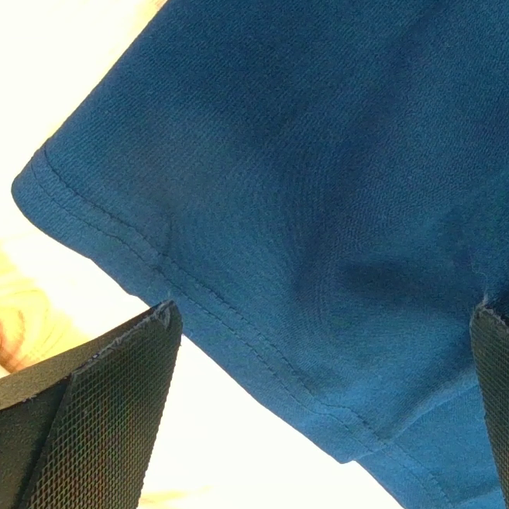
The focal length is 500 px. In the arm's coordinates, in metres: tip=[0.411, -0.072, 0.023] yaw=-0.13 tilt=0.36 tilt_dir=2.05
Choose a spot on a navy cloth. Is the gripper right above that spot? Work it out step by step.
Navy cloth: at (376, 146)
Spot straight below the gripper: (326, 306)
Error right in the image ~ 0.012 m
Error up in the image ~ 0.050 m
Image right, in the arm's axes = (cos(yaw), sin(yaw)) = (cos(-0.13), sin(-0.13)) = (0.992, -0.130)
Image up, in the arm's axes = (-sin(yaw), cos(yaw)) = (0.130, 0.992)
Move = error right * image right + error up * image up = 0.012 * (0.992, -0.130) + 0.050 * (0.130, 0.992) = (0.018, 0.048) m
Target = tip + move = (0.411, -0.072) + (0.018, 0.048) = (0.429, -0.024) m
Distance to move = sqrt(0.018**2 + 0.048**2) = 0.051 m
Lined up (within 0.02 m)? 0.051 >= 0.02, so no
